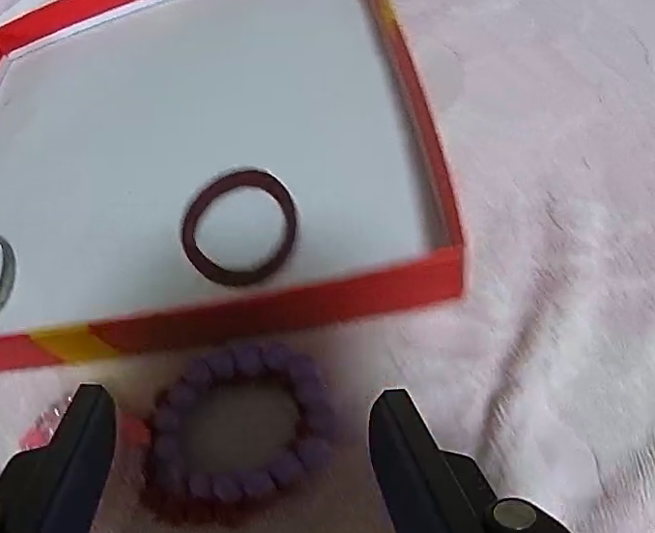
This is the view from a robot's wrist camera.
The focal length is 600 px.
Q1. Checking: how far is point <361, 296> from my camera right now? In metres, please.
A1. Approximately 0.189 m.

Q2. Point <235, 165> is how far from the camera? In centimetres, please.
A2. Approximately 25.0 cm.

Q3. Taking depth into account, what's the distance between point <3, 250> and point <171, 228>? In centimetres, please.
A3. Approximately 8.6 cm.

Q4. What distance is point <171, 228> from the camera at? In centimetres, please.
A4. Approximately 23.7 cm.

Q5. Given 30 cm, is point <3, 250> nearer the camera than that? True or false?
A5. True.

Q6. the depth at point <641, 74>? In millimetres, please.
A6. Approximately 247 mm.

